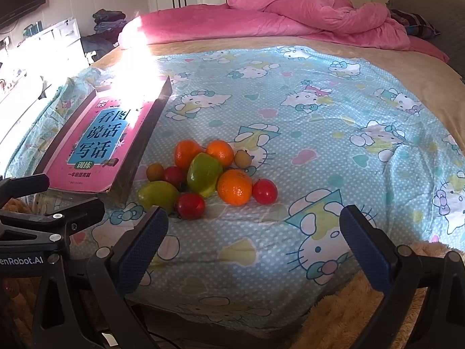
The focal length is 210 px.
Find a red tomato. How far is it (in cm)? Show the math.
Pixel: (264, 190)
Endpoints: (252, 191), (277, 191)
Span in the image = 277 - 252 = 25 px
Real span ~ 2.7 cm
Depth = focal length * real span / span in the image = 210 * 2.7 / 25 = 22.7 cm
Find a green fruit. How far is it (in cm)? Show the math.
Pixel: (206, 169)
Endpoints: (189, 169), (217, 180)
Span in the image = sqrt((217 - 189)**2 + (180 - 169)**2) = 30 px
Real span ~ 3.5 cm
Depth = focal length * real span / span in the image = 210 * 3.5 / 30 = 24.5 cm
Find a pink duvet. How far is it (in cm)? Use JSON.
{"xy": [290, 4], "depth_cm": 67.4}
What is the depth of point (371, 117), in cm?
35.3
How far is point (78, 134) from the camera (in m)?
0.312
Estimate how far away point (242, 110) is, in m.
0.363
